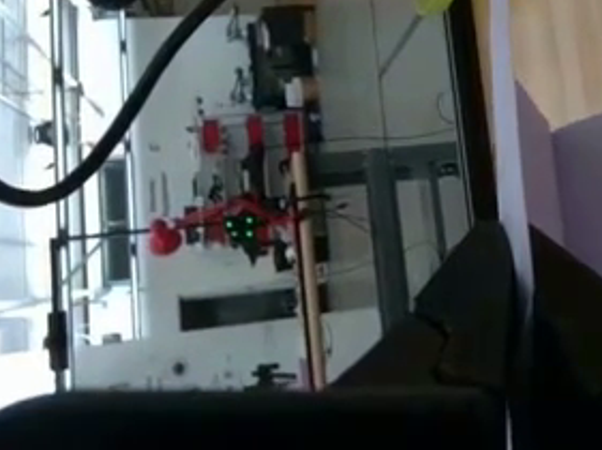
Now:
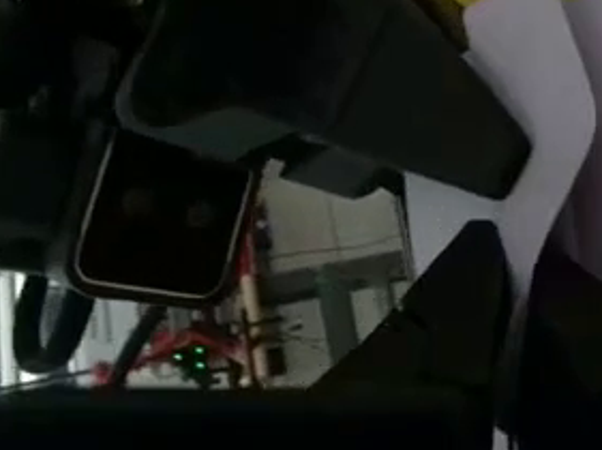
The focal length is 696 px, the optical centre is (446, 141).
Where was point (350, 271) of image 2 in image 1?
[396, 157]
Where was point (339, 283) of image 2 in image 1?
[385, 169]
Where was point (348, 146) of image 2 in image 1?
moved
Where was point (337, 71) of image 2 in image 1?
moved
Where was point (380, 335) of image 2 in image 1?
on the gripper
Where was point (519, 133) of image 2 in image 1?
moved
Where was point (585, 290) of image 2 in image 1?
on the gripper
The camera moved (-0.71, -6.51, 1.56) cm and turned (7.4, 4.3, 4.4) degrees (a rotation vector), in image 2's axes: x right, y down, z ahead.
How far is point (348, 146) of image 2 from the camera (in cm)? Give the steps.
In image 1: it moved, so can't triangulate
Estimated depth ≈ 12.4 cm
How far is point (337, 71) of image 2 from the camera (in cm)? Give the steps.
In image 1: it moved, so can't triangulate
Estimated depth ≈ 12.5 cm
